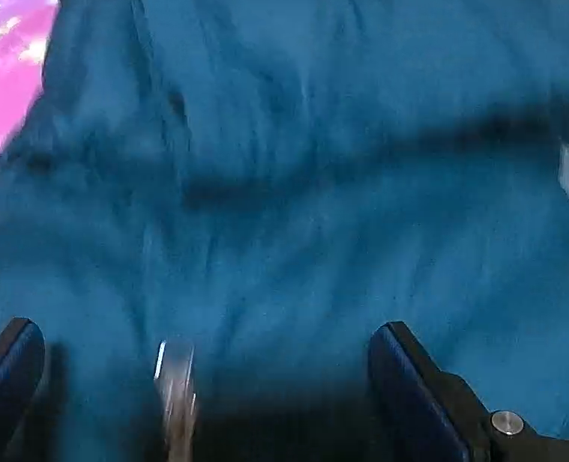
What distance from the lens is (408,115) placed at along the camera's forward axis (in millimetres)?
162

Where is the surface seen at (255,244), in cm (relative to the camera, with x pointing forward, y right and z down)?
(15.1, -1.0, 0.4)

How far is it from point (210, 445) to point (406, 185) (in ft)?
0.37

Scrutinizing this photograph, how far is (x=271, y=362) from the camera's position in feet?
0.42

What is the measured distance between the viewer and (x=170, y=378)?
4.94 inches

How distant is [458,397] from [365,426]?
4.1cm

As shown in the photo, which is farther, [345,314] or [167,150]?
[167,150]

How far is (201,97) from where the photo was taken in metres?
0.16

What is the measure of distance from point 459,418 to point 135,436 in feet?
0.28

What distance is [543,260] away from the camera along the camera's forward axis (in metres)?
0.15

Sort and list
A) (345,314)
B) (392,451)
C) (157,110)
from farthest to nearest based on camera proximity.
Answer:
(157,110) > (345,314) > (392,451)

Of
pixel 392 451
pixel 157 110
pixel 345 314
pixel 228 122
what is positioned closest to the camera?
pixel 392 451

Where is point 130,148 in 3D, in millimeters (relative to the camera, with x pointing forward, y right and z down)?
(177, -62, -33)

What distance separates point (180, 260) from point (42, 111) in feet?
0.34

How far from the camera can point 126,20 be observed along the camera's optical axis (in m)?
0.20

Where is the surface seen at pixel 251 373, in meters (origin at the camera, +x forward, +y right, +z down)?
(0.127, -0.009, 0.040)

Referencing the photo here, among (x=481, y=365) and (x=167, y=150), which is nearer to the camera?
(x=481, y=365)

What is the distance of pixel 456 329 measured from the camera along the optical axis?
132 mm

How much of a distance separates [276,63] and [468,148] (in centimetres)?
8.6

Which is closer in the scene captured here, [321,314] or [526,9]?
[321,314]

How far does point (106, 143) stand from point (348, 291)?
4.49 inches

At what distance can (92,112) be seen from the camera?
0.588 ft

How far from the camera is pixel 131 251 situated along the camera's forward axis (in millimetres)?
148
